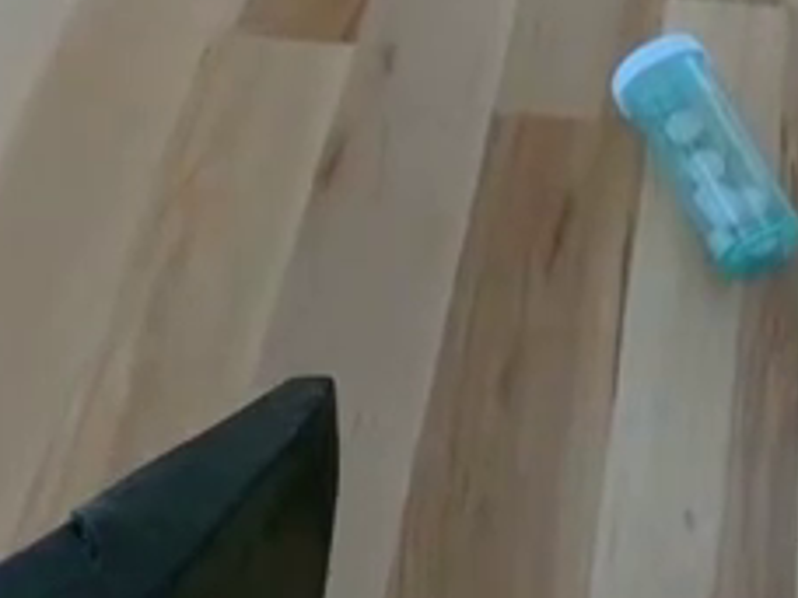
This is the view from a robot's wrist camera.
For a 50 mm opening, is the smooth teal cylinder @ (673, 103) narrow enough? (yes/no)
Yes.
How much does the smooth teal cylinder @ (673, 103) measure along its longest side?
65 mm.
